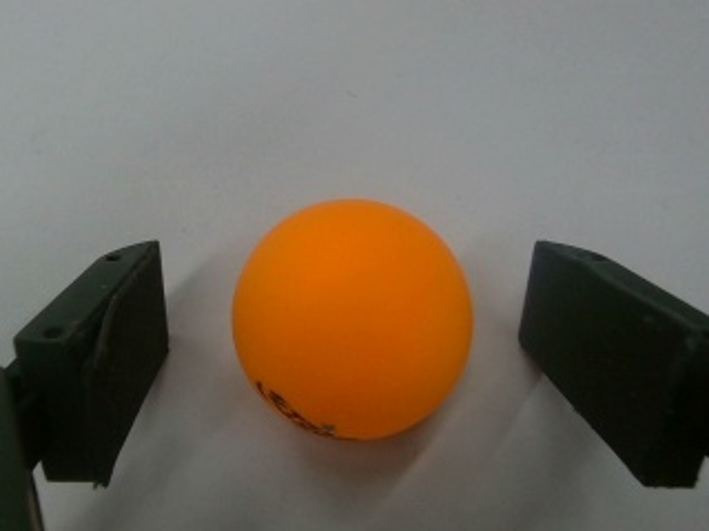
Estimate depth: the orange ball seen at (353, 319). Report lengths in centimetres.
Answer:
6.8 centimetres.
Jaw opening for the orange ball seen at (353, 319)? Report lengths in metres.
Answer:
0.038 metres.
